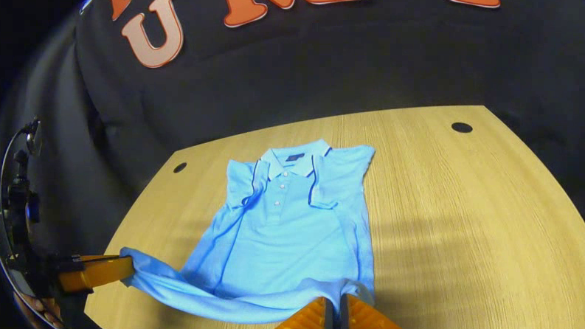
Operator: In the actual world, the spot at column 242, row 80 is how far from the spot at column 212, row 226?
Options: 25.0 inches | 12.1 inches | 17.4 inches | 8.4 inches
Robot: 17.4 inches
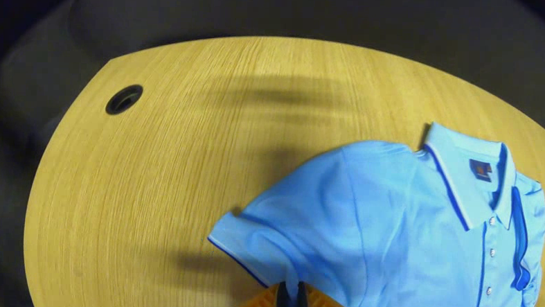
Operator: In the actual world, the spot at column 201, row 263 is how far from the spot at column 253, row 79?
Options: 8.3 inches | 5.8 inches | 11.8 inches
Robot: 8.3 inches
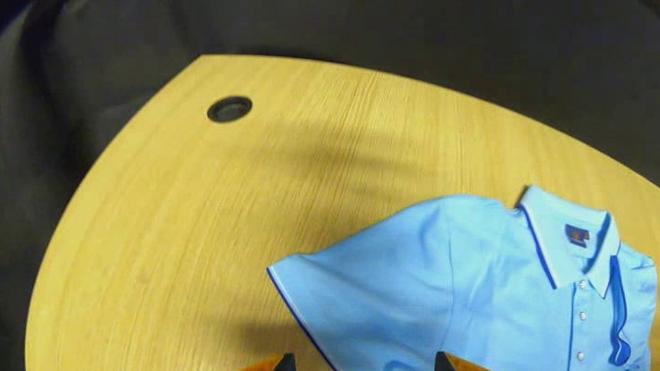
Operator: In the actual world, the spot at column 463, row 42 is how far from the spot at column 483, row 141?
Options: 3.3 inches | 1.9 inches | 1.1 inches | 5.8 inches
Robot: 5.8 inches
